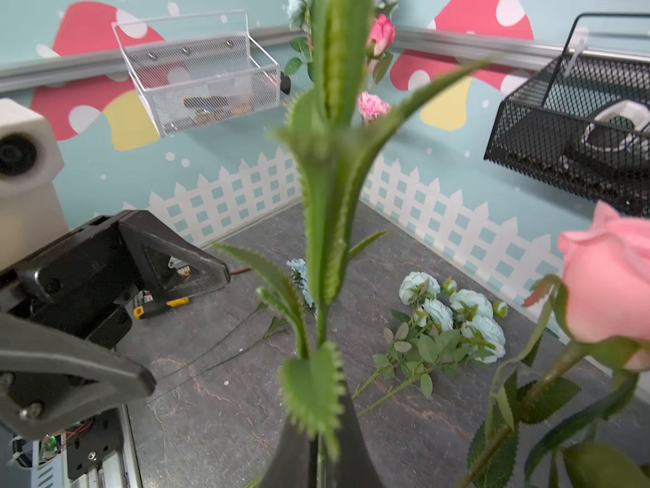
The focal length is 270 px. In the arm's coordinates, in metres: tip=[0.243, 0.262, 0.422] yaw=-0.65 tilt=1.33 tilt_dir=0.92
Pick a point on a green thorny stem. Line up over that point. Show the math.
Green thorny stem: pixel (575, 353)
Going straight down, the gripper lands at: (317, 392)
Gap right in the picture ≈ 0.122 m
Gap up in the picture ≈ 0.026 m
Picture right, in the arm's axes = (cos(yaw), sin(yaw)) = (cos(-0.65), sin(-0.65)) = (0.796, -0.605)
Picture up, in the arm's axes = (-sin(yaw), cos(yaw)) = (0.605, 0.796)
Move = gap right × picture right + gap up × picture up = 0.122 × (0.796, -0.605) + 0.026 × (0.605, 0.796) = (0.113, -0.053) m
New position = tip + move = (0.243, 0.262) + (0.113, -0.053) = (0.356, 0.209) m
Distance to move = √(0.113² + (-0.053)²) = 0.125 m
Lined up already (within 0.02 m)? 0.125 ≥ 0.02, so no
